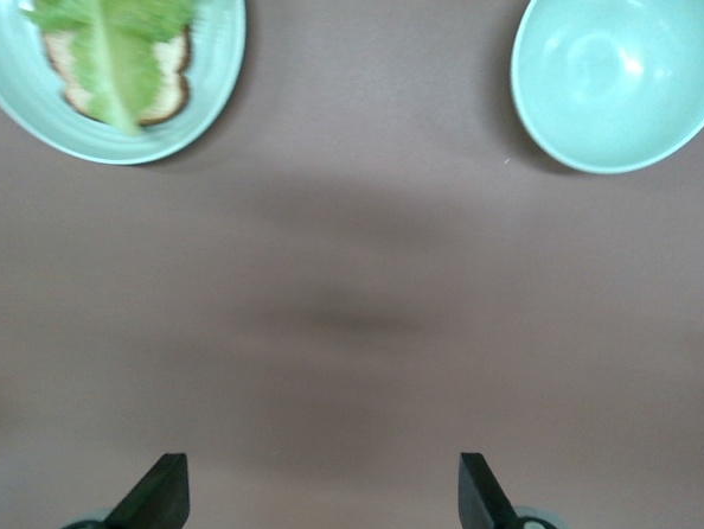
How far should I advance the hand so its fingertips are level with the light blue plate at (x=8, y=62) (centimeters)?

18.4 cm

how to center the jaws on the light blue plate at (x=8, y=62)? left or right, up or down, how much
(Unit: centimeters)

23.8 cm to the left and 21.1 cm up

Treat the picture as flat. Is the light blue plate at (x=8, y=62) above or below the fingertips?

above

